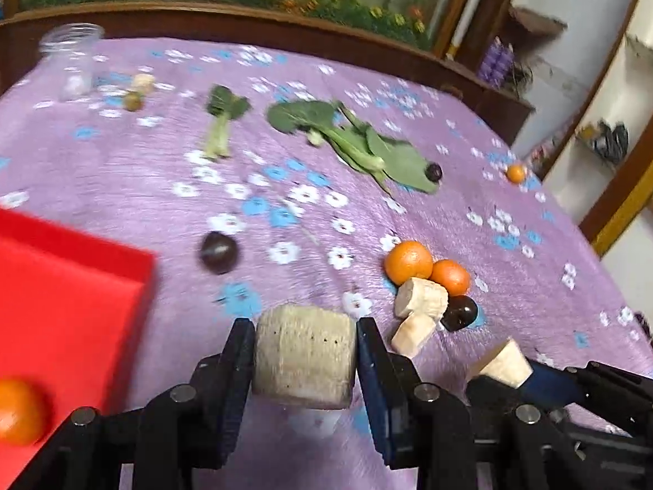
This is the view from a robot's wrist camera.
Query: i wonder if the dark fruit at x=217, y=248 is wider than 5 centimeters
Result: no
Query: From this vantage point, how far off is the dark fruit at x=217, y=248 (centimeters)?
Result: 21.1
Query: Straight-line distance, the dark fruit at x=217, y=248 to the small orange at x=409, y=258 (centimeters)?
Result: 13.1
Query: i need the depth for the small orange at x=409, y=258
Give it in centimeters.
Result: 23.4
